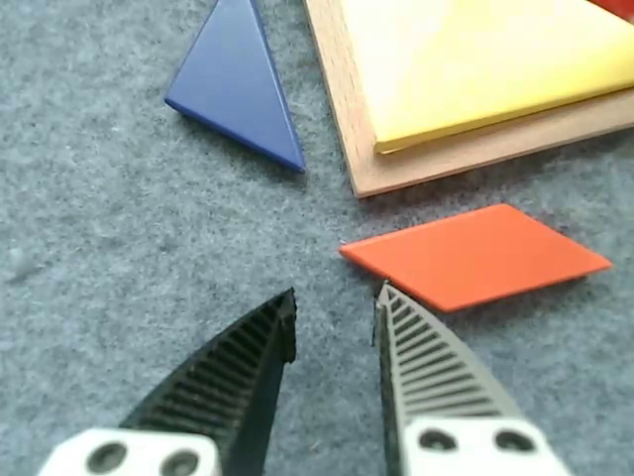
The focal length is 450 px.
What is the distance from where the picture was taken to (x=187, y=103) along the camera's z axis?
0.427 ft

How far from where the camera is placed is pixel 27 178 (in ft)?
0.458

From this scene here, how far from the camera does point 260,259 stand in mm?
135

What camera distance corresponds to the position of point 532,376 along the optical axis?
0.129 m

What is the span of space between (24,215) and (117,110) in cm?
4.3

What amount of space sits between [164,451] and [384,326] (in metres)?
0.056

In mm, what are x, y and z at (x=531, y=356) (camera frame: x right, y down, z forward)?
(62, 34, 130)

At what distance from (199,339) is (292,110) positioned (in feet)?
0.246

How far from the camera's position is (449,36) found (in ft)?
0.439

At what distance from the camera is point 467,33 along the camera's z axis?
13.3 cm

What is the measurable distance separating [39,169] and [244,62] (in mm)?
72

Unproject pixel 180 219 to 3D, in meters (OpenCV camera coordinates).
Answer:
(-0.041, -0.006, 0.137)

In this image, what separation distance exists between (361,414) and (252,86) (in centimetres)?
10.0

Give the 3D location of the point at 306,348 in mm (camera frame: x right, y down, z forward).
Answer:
(-3, 33, 133)

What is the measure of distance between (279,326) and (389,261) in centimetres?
3.6

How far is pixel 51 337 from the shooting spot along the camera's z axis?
0.446 ft

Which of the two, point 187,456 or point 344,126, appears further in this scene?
point 344,126

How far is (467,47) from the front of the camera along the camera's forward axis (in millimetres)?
132

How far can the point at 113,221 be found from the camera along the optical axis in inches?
5.42

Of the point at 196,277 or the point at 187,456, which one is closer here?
the point at 187,456
